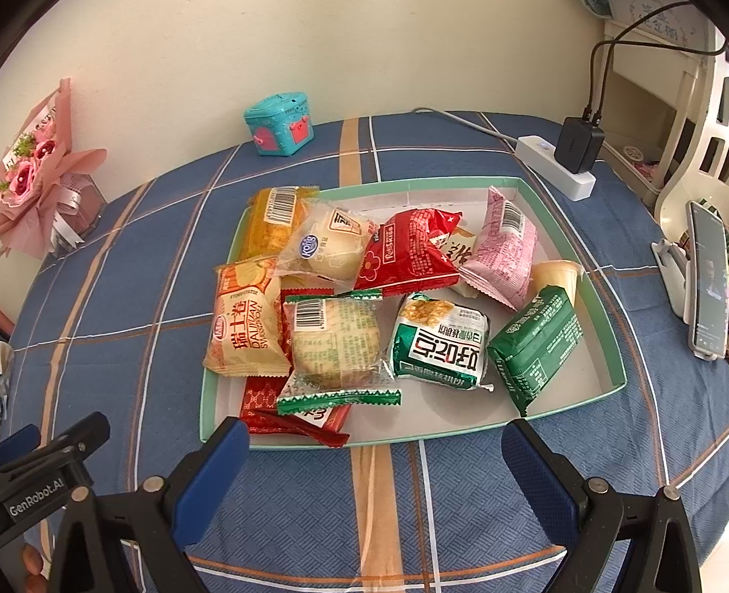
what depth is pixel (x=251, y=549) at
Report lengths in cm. Close to 13.7cm.
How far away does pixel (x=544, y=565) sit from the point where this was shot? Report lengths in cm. Estimated at 10.7cm.
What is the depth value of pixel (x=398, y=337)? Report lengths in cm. It's 18.5cm away.
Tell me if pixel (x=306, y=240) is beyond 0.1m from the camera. Yep
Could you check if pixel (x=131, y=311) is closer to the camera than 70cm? Yep
